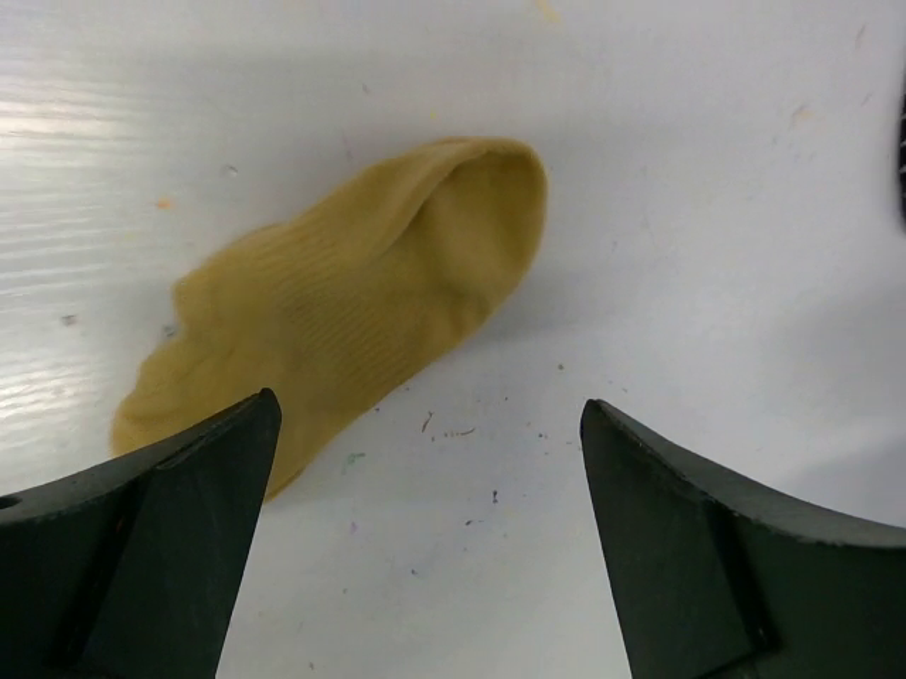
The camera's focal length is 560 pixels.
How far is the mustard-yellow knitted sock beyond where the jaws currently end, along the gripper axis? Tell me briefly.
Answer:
Around 0.040 meters to go.
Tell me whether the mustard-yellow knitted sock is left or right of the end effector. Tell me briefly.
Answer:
Hmm, left.
